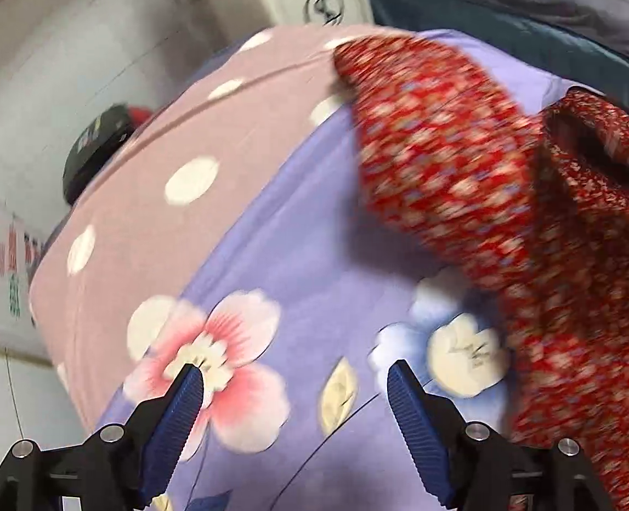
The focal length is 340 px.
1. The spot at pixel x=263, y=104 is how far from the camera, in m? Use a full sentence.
The depth of the spot at pixel x=263, y=104 is 0.446 m.
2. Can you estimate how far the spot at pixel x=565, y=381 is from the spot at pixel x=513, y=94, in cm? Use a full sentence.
The distance from the spot at pixel x=513, y=94 to the spot at pixel x=565, y=381 is 36.7 cm.
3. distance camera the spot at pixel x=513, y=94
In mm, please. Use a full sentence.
The spot at pixel x=513, y=94 has a depth from the camera of 358 mm.
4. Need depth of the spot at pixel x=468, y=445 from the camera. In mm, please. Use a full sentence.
The camera is separated from the spot at pixel x=468, y=445 by 67 mm.
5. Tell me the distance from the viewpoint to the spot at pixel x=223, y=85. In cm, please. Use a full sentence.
Measured from the camera, the spot at pixel x=223, y=85 is 50.1 cm away.
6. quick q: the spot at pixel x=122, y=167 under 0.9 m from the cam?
yep
